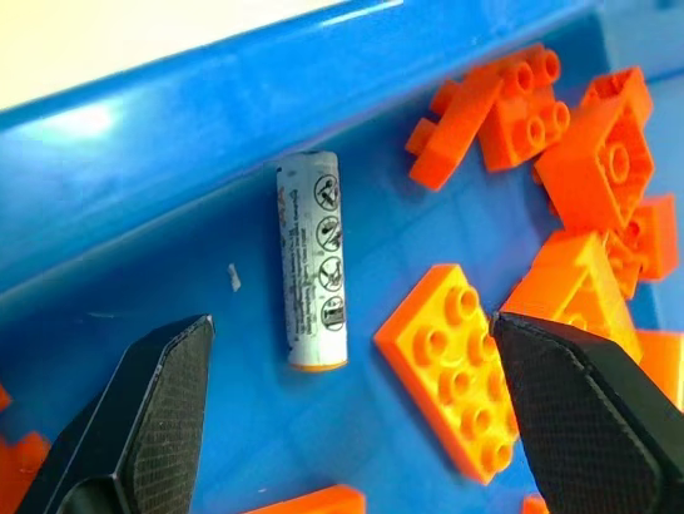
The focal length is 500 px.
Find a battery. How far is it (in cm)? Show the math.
Pixel: (308, 262)
Opposite edges: (282, 263), (342, 260)
Size in the image = √((342 − 282)² + (263 − 260)²) = 60 px
Physical size ≈ 1.3 cm
Depth = focal length × physical size ÷ size in the image = 500 × 1.3 ÷ 60 = 10.8 cm
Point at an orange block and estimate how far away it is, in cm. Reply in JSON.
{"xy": [449, 366], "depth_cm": 13.3}
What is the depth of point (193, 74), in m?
0.062
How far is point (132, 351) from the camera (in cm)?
7.7
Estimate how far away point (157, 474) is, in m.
0.066
